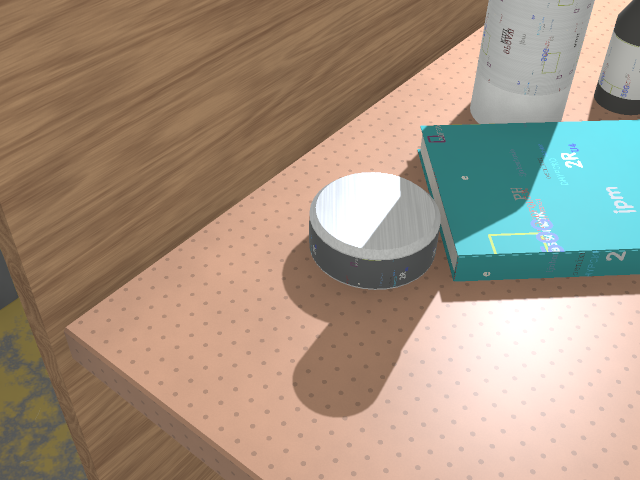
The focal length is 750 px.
What's the distance to the spot at pixel 14,337 from the camera position? About 1417 mm
Compute the depth difference, the can at 373,230 minus the spot at pixel 1,127. About 113 mm
what is distance of the spot at pixel 448,135 to the camera About 569 mm
What distance separates the spot at pixel 573,193 from the camera? About 520 mm
how far the can at 373,230 from the spot at pixel 562,365 About 138 mm
What's the distance to the spot at pixel 562,365 from the camera position? About 440 mm
